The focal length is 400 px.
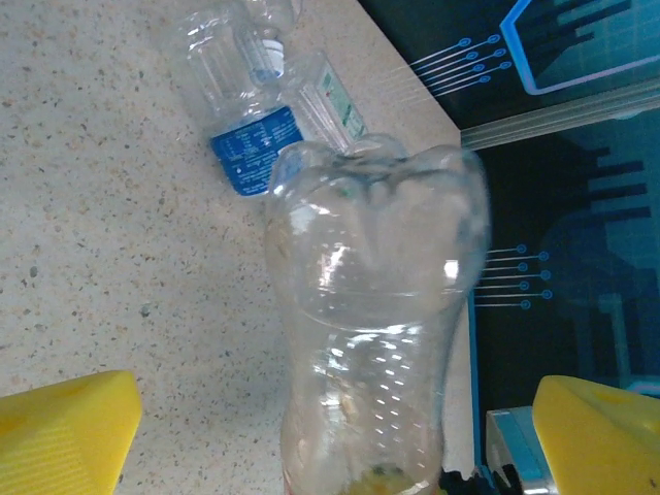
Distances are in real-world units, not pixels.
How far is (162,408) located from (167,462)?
0.03 metres

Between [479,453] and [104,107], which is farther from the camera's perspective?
[479,453]

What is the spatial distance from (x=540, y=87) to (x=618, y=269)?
1.149 ft

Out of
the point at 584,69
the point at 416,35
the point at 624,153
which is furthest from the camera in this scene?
the point at 624,153

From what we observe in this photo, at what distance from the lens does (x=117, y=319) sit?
23.2 centimetres

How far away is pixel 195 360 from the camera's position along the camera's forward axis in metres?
0.27

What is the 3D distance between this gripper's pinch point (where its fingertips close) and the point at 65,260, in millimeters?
189

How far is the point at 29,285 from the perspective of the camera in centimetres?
19.9

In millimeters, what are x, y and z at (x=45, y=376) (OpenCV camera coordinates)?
(-143, 66, 200)

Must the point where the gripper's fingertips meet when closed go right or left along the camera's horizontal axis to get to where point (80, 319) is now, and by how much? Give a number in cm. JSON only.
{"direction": "left", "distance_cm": 13.6}

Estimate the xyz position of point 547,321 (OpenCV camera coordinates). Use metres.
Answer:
(0.403, 0.138, 0.739)

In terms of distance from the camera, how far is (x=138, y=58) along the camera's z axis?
260 mm

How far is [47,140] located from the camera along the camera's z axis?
0.21 m

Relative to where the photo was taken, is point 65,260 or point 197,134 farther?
point 197,134

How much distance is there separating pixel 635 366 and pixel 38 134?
0.83 metres

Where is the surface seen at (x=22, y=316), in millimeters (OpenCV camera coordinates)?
(-151, 34, 195)

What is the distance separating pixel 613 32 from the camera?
0.59 metres

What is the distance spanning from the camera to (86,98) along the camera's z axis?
0.23 m

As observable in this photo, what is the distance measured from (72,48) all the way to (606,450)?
292 millimetres

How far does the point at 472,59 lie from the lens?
654mm

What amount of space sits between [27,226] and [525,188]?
0.82m

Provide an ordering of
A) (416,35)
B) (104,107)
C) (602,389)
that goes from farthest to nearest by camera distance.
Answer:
(416,35), (104,107), (602,389)

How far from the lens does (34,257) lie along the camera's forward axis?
0.20m

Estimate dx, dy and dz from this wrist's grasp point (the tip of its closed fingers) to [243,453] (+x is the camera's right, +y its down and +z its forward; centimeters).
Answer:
(-6.5, 11.9, 20.3)

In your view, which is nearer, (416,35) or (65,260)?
(65,260)

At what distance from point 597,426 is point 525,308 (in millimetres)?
770

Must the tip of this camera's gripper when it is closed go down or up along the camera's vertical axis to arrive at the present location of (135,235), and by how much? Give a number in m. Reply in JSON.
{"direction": "up", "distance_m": 0.041}
